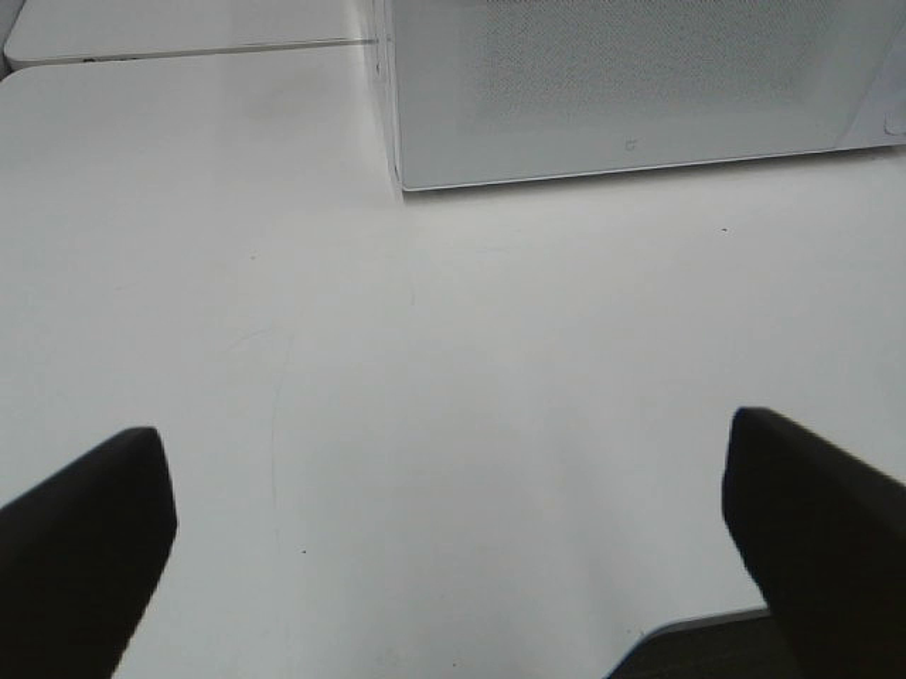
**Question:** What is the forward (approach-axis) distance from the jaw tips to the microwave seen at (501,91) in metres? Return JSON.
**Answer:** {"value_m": 0.390}

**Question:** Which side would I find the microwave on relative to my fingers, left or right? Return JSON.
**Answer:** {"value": "right"}

